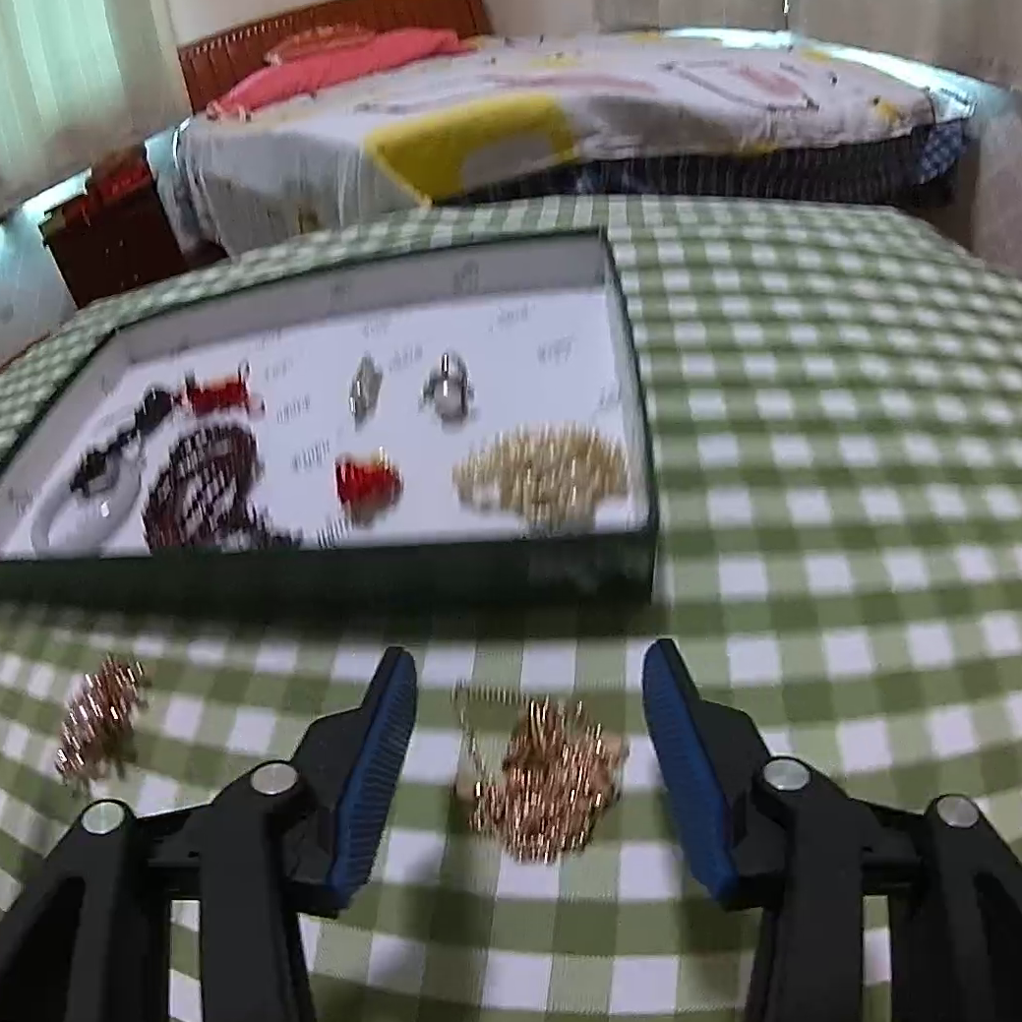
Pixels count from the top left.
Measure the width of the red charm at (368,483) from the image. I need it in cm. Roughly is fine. 2 cm
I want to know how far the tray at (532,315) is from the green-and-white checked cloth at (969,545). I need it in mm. 227 mm
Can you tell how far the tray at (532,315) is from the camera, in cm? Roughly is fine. 30 cm
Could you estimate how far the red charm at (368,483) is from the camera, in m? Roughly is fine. 0.21 m
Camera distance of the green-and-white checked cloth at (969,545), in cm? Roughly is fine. 17 cm
